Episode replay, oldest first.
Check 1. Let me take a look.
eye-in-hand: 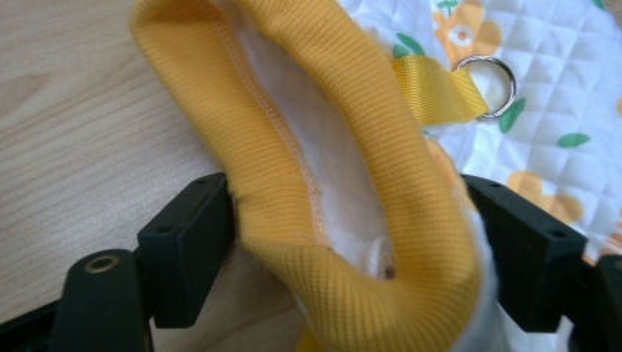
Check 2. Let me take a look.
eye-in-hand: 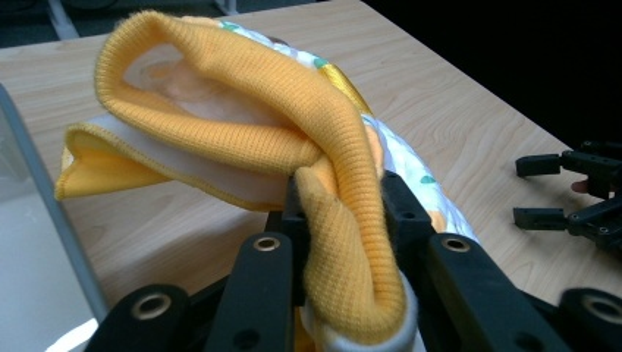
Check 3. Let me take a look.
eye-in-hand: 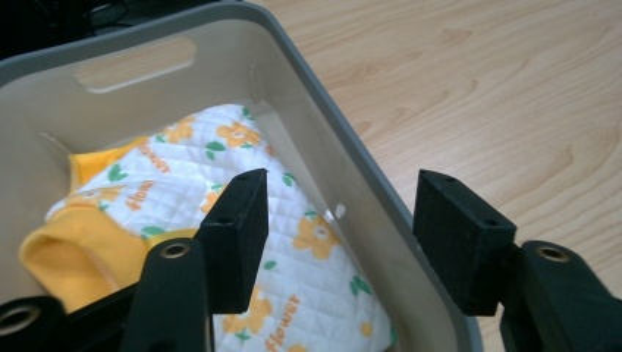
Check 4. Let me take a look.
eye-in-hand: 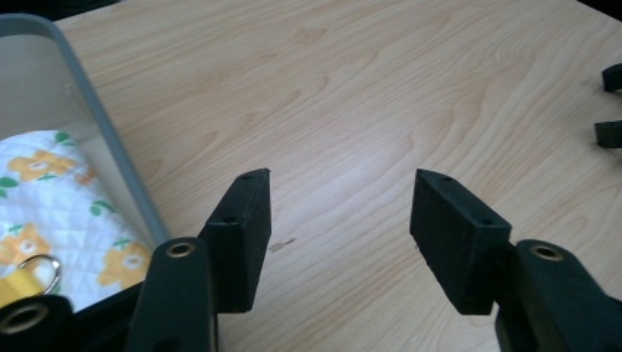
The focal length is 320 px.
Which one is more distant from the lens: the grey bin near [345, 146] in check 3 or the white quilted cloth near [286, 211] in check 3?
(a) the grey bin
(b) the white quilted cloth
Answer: (b) the white quilted cloth
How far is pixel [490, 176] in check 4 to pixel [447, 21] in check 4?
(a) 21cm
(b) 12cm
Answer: (a) 21cm
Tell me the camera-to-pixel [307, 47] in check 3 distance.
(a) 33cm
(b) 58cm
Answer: (a) 33cm
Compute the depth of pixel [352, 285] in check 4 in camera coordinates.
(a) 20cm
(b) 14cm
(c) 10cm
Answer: (a) 20cm
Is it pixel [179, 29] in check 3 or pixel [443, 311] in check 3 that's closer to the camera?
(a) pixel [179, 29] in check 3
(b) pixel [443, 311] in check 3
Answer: (b) pixel [443, 311] in check 3
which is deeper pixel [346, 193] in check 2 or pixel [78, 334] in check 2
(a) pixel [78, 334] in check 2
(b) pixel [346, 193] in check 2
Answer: (a) pixel [78, 334] in check 2
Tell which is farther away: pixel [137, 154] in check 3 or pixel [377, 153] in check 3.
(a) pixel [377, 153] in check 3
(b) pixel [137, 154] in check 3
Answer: (a) pixel [377, 153] in check 3
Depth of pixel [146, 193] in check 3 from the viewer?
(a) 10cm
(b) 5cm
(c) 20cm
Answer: (c) 20cm
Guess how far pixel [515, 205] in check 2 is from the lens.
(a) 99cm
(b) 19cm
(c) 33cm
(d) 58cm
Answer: (c) 33cm
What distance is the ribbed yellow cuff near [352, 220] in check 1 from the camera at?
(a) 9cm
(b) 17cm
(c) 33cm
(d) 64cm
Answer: (a) 9cm
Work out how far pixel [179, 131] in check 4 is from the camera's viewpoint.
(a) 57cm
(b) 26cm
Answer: (b) 26cm
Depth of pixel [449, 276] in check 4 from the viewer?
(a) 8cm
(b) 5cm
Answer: (a) 8cm
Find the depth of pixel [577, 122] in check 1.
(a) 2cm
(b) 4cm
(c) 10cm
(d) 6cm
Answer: (c) 10cm
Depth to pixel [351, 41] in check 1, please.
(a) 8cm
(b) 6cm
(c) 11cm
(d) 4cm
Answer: (a) 8cm
